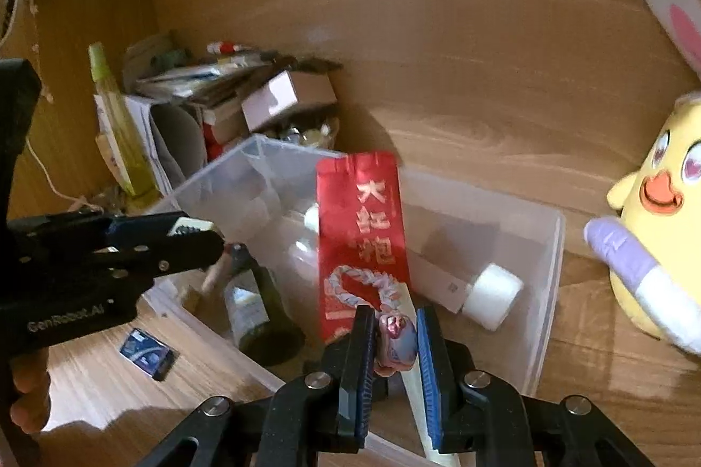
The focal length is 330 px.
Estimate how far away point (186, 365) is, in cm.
18.8
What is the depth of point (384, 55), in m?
0.29
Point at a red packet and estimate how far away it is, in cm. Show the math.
Location: (363, 241)
Edge pixels: (319, 248), (405, 244)
Span in pixels = √((405 − 319)² + (248 − 244)²) = 86 px
True span ≈ 5.4 cm
Distance from the camera = focal length × true span / span in pixels = 330 × 5.4 / 86 = 20.7 cm
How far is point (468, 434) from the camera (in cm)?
6.1
